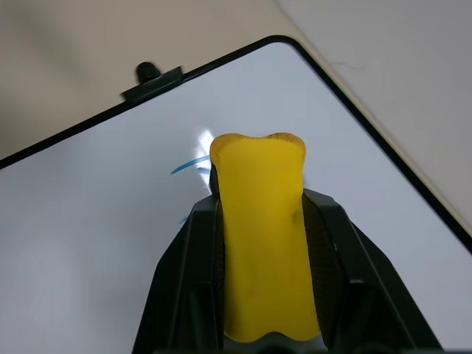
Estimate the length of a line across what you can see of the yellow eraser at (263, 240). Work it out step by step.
True size ≈ 6.0 cm
Edges: (256, 138), (271, 331)
Size in the image = √((271 - 256)² + (331 - 138)²) = 194 px
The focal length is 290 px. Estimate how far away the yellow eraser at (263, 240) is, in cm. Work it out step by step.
Depth = focal length · true size / size in the image = 290 · 6.0 / 194 = 9.0 cm
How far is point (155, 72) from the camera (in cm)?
14.4
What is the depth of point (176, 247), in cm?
7.1
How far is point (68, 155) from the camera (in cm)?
12.9
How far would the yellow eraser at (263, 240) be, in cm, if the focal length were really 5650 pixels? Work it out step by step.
Depth = focal length · true size / size in the image = 5650 · 6.0 / 194 = 174.7 cm
